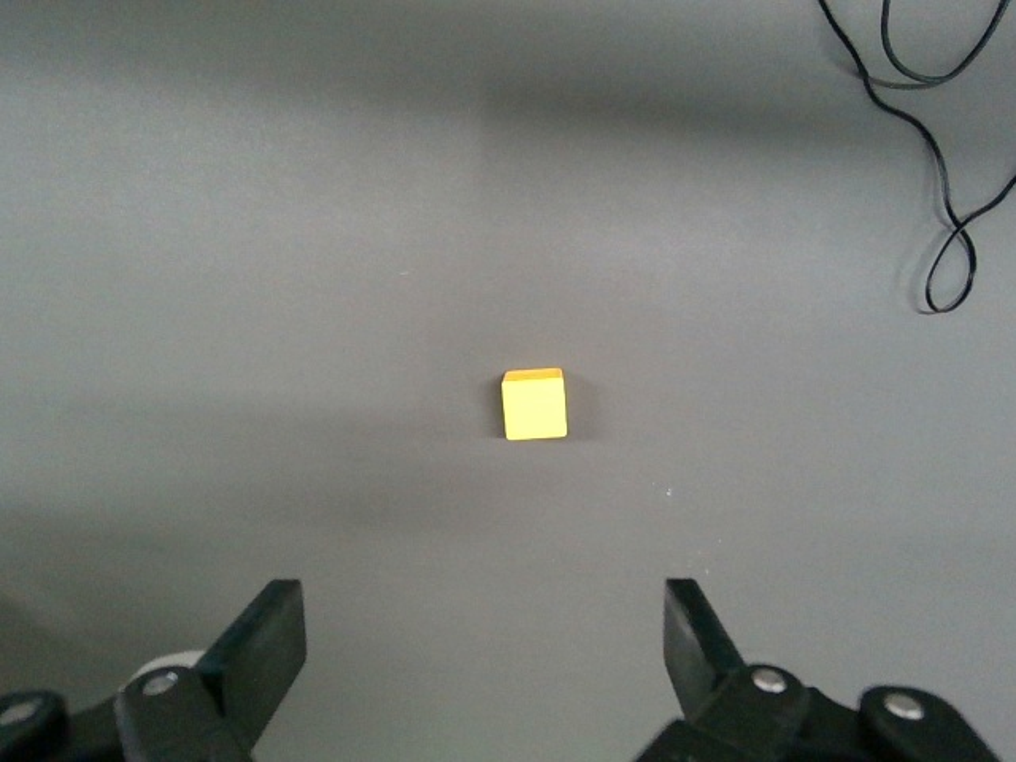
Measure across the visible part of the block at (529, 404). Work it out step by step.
Actual span ≈ 5.1 cm
Endpoints: (502, 407), (565, 402)
Span in pixels = √((565 − 502)² + (407 − 402)²) = 63 px
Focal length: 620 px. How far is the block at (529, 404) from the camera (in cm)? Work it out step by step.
Distance = focal length × actual span ÷ span in pixels = 620 × 5.1 ÷ 63 = 50.2 cm
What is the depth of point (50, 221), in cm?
53.7
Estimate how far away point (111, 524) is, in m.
0.587
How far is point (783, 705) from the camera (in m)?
0.098
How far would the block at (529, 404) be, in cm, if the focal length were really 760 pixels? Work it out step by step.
Distance = focal length × actual span ÷ span in pixels = 760 × 5.1 ÷ 63 = 61.5 cm
